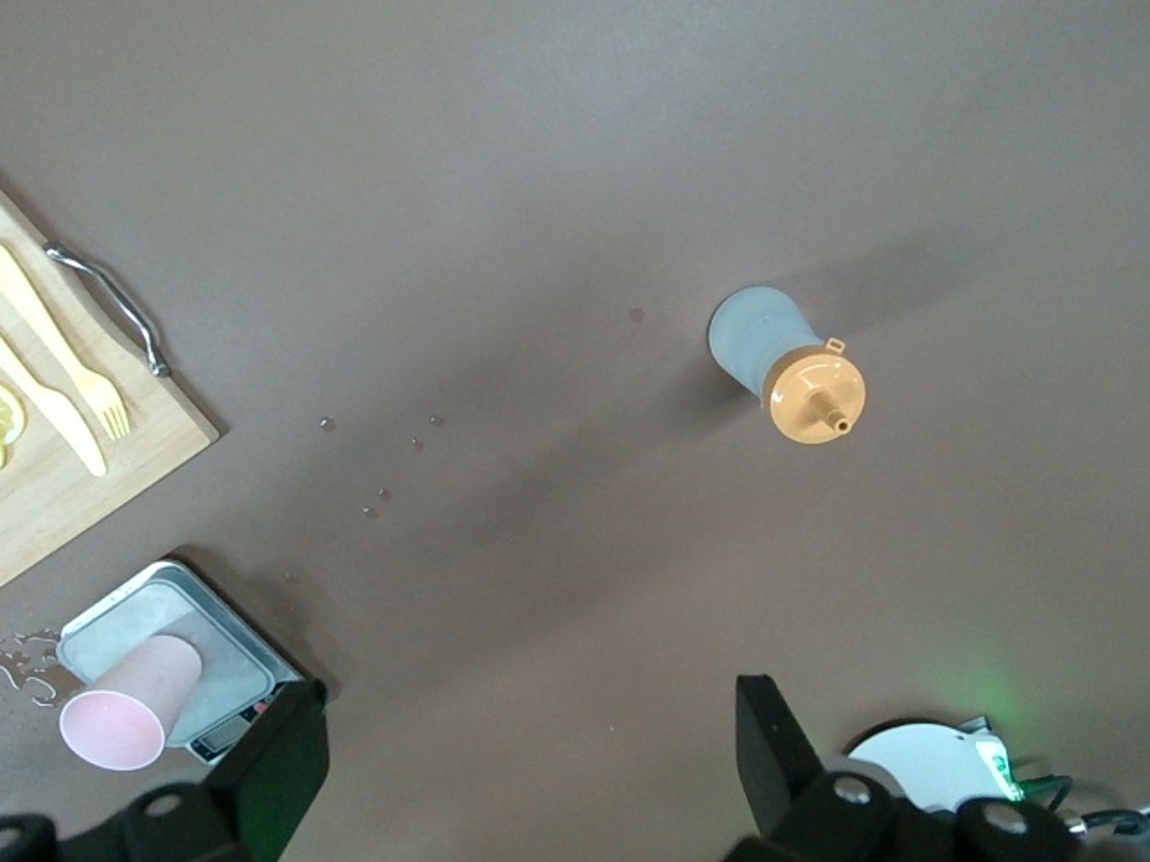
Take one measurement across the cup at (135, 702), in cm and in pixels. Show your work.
Actual size ≈ 6.9 cm
Opposite edges: (109, 670), (166, 740)
Size in pixels = √((166 - 109)² + (740 - 670)²) = 90 px
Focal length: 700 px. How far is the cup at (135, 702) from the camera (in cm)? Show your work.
Depth = focal length · actual size / size in pixels = 700 · 6.9 / 90 = 53.7 cm
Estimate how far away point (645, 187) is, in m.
0.489
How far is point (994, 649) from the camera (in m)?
0.642
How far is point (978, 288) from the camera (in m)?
0.515
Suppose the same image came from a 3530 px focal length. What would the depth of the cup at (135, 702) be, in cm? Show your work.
Depth = focal length · actual size / size in pixels = 3530 · 6.9 / 90 = 270.6 cm
